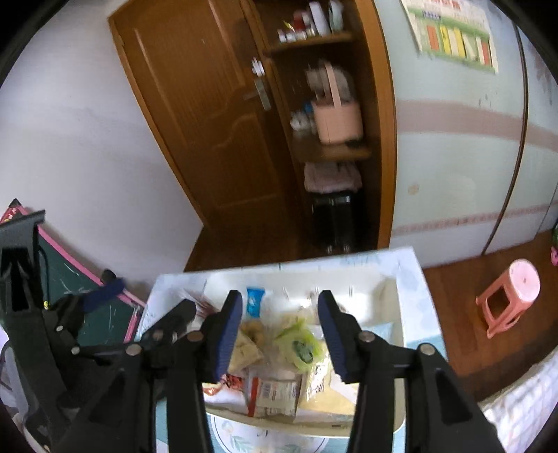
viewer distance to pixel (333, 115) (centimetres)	65.8
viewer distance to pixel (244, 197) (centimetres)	154.1
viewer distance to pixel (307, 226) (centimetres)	149.5
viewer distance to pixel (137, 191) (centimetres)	105.5
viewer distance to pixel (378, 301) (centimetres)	33.5
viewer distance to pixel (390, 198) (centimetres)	69.7
